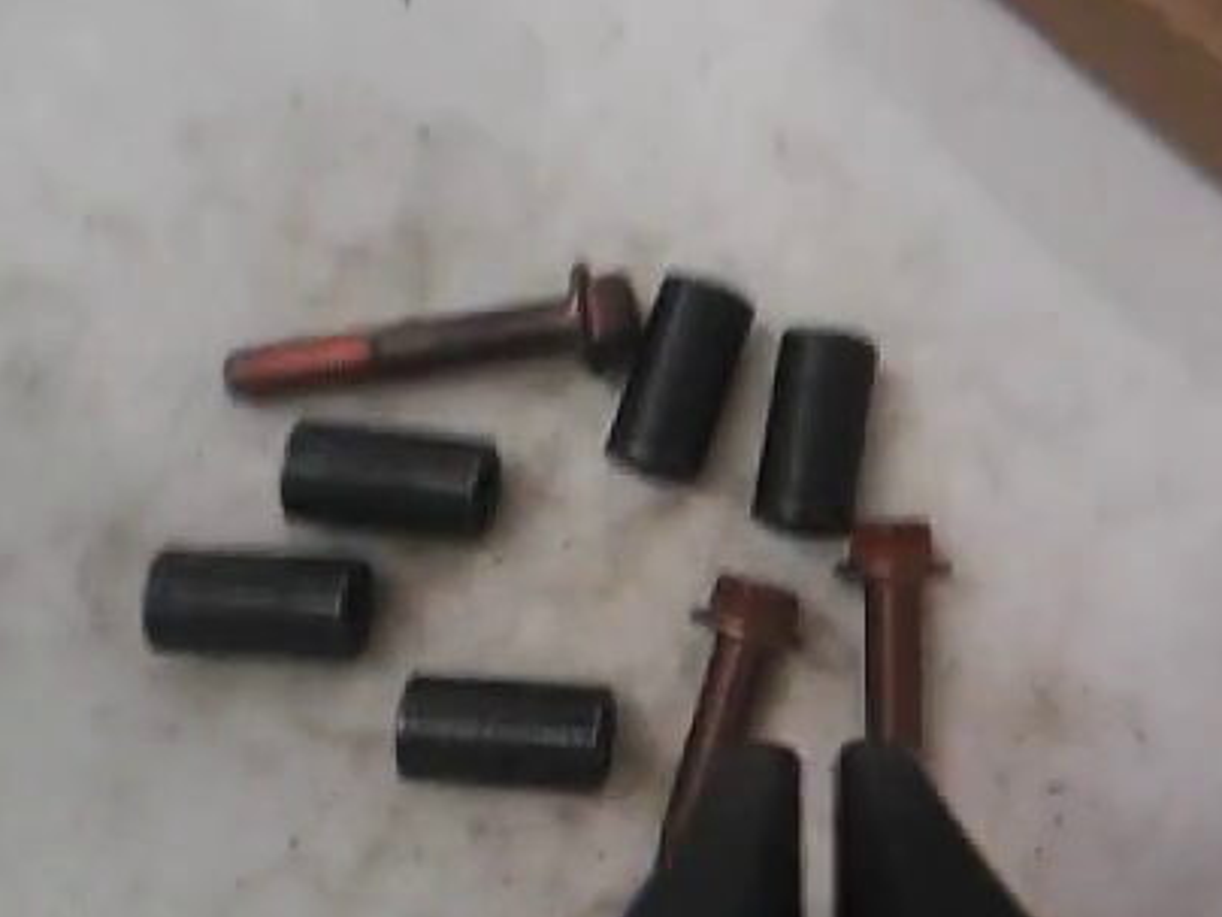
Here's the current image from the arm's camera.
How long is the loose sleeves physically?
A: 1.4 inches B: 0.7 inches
A
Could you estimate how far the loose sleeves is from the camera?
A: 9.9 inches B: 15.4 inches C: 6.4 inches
A
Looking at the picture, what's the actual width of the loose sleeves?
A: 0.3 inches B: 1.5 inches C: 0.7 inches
C
